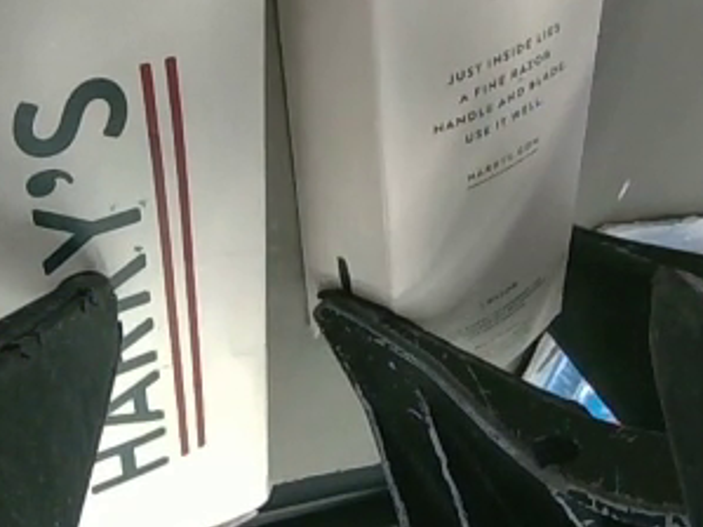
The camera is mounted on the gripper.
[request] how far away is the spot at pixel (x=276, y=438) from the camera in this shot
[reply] Approximately 28.1 cm.
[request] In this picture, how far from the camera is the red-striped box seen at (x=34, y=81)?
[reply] Approximately 12.4 cm.
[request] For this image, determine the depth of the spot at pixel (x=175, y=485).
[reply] Approximately 20.2 cm.
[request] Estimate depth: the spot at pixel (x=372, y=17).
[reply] Approximately 15.1 cm.
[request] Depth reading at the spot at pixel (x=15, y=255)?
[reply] Approximately 14.0 cm.
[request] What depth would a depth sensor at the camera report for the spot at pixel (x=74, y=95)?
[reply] Approximately 12.8 cm.
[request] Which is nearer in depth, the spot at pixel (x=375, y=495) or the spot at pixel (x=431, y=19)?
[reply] The spot at pixel (x=431, y=19).
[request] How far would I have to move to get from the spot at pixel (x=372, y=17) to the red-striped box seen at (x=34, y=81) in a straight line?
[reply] Approximately 5.7 cm.
